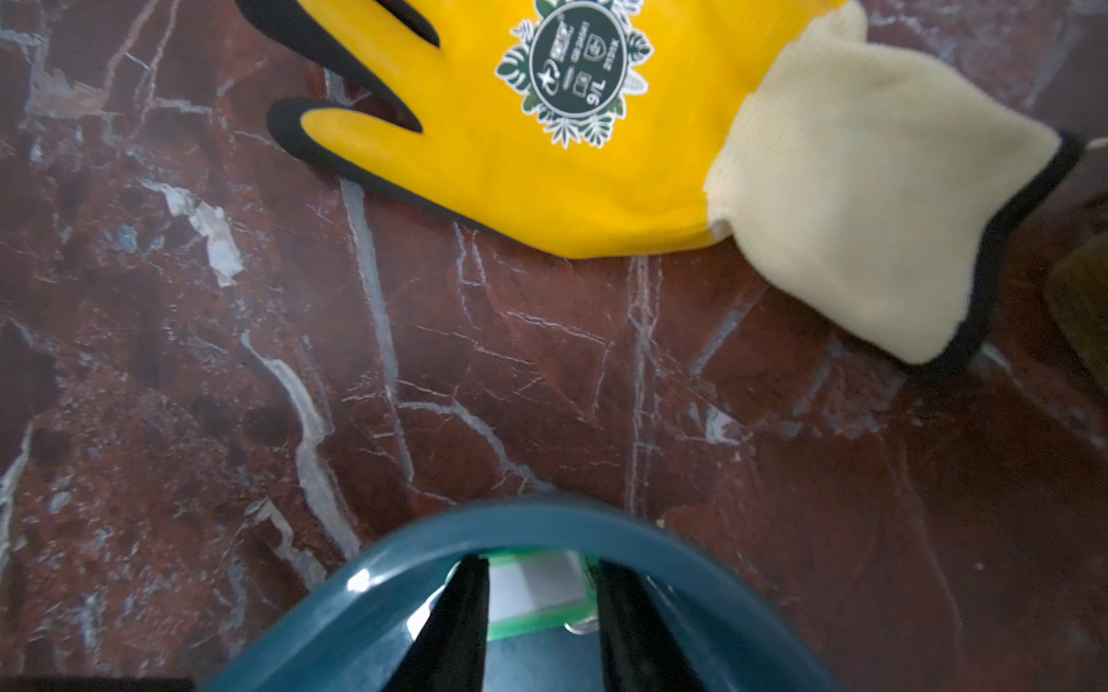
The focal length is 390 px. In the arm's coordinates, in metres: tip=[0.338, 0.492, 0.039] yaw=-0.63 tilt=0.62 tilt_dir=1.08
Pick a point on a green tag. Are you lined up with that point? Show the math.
Green tag: pixel (539, 590)
Spot straight below the gripper: (551, 537)
Offset right in the picture ≈ -0.003 m
Offset up in the picture ≈ -0.012 m
Picture right, in the arm's axes = (cos(yaw), sin(yaw)) = (cos(-0.63), sin(-0.63)) = (0.808, -0.589)
Picture up, in the arm's axes = (-sin(yaw), cos(yaw)) = (0.589, 0.808)
Move = offset right × picture right + offset up × picture up = -0.003 × (0.808, -0.589) + (-0.012) × (0.589, 0.808) = (-0.009, -0.008) m
Target = tip + move = (0.338, 0.492) + (-0.009, -0.008) = (0.329, 0.484) m
Distance to move = √((-0.009)² + (-0.008)²) = 0.012 m
Lined up (within 0.02 m)? 0.012 < 0.02, so yes
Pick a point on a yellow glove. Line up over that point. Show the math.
Yellow glove: pixel (539, 139)
Spot straight below the gripper: (551, 537)
Offset right in the picture ≈ -0.003 m
Offset up in the picture ≈ 0.109 m
Picture right, in the arm's axes = (cos(yaw), sin(yaw)) = (cos(-0.63), sin(-0.63)) = (0.808, -0.589)
Picture up, in the arm's axes = (-sin(yaw), cos(yaw)) = (0.589, 0.808)
Move = offset right × picture right + offset up × picture up = -0.003 × (0.808, -0.589) + 0.109 × (0.589, 0.808) = (0.062, 0.090) m
Target = tip + move = (0.338, 0.492) + (0.062, 0.090) = (0.400, 0.582) m
Distance to move = √(0.062² + 0.090²) = 0.109 m
Lined up already (within 0.02 m)? 0.109 ≥ 0.02, so no
